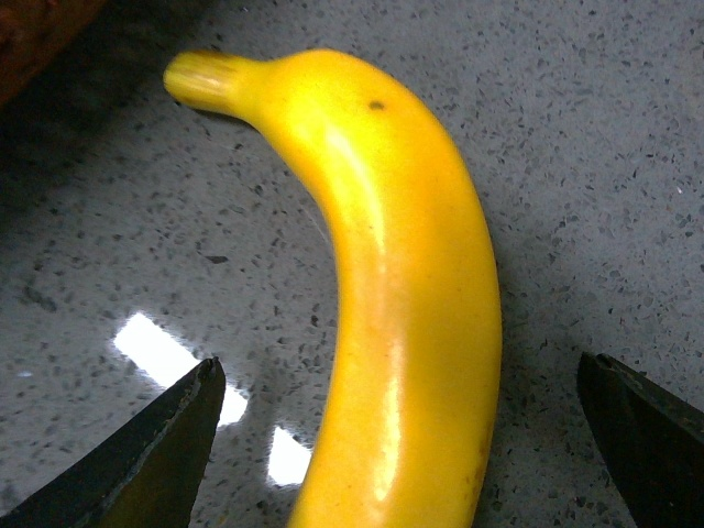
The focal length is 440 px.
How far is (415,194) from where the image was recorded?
0.095 metres

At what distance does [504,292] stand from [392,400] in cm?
6.1

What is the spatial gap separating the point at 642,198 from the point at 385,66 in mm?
93

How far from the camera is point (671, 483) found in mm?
76

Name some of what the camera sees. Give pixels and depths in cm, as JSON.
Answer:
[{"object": "yellow banana", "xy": [385, 275], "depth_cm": 9.2}, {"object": "worktop", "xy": [616, 132], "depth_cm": 14.1}]

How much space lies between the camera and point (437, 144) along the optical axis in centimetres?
10.1

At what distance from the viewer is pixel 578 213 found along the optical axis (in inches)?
5.32

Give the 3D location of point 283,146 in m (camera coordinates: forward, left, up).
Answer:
(0.110, 0.018, 0.031)

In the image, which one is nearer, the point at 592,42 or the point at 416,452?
the point at 416,452

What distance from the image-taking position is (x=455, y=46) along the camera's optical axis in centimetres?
15.0

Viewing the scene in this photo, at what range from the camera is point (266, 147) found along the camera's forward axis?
137mm

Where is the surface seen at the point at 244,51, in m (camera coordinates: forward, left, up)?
(0.148, 0.037, 0.074)

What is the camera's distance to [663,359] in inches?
4.90

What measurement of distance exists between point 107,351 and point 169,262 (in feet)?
0.098

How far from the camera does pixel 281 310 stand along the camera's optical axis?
12.4 cm

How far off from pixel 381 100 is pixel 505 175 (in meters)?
0.056

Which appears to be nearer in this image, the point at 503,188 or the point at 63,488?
the point at 63,488

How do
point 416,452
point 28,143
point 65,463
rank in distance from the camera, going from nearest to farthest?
point 416,452 → point 65,463 → point 28,143
